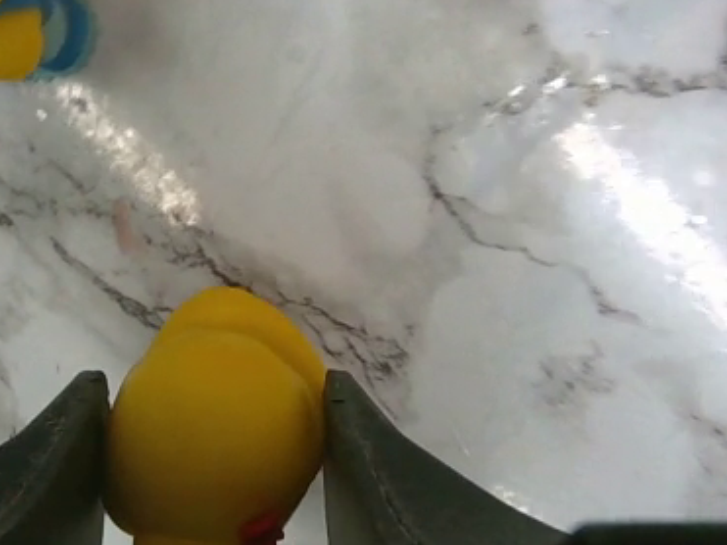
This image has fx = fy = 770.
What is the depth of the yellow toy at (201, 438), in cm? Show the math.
Actual size ≈ 3.5 cm
Edges: (117, 399), (307, 488)
Size in pixels = sqrt((307 - 117)^2 + (488 - 399)^2) = 210 px
Depth = focal length * actual size / size in pixels = 770 * 3.5 / 210 = 12.8 cm
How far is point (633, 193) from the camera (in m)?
0.16
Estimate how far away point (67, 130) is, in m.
0.17
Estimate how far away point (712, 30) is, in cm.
14.9
